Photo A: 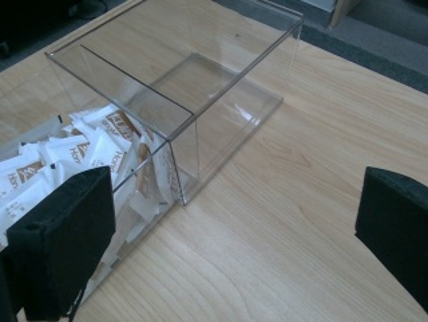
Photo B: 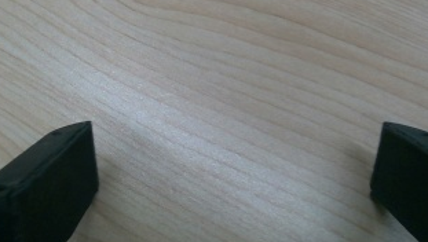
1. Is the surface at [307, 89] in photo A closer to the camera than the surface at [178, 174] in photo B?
no
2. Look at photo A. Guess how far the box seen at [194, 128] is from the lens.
8.7 in
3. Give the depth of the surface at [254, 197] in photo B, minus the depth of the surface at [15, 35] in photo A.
-46.1 in
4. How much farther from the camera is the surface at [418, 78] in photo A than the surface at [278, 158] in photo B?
43.7 in
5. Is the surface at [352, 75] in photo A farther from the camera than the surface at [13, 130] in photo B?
yes
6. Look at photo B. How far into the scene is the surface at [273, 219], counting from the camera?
3.8 in
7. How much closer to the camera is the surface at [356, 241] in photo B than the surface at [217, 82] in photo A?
11.5 in
